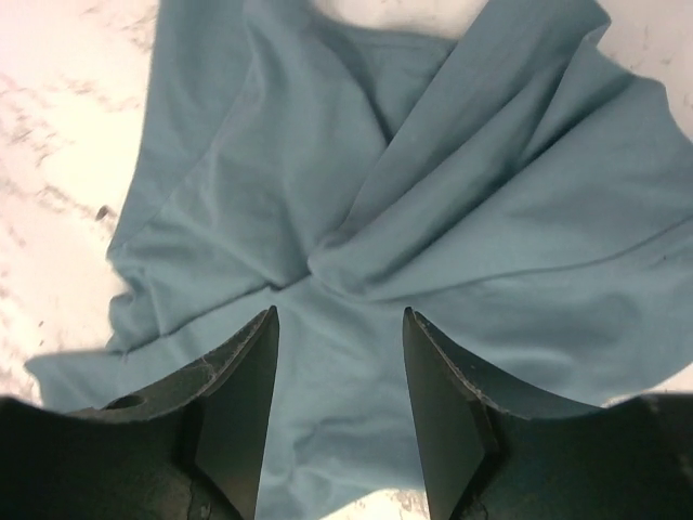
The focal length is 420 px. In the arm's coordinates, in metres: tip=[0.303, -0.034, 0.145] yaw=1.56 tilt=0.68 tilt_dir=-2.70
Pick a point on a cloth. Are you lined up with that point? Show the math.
Cloth: at (492, 181)
Spot straight below the gripper: (410, 242)
Error right in the picture: about 0.047 m
Error up in the picture: about 0.040 m
Picture right, in the arm's axes = (cos(yaw), sin(yaw)) = (cos(1.56), sin(1.56)) = (0.011, 1.000)
Picture up, in the arm's axes = (-sin(yaw), cos(yaw)) = (-1.000, 0.011)
Move = error right * picture right + error up * picture up = 0.047 * (0.011, 1.000) + 0.040 * (-1.000, 0.011) = (-0.039, 0.047) m
Target = tip + move = (0.303, -0.034) + (-0.039, 0.047) = (0.264, 0.013) m
Length of the move = sqrt((-0.039)^2 + 0.047^2) = 0.061 m
Lined up (within 0.02 m)? 0.061 >= 0.02, so no
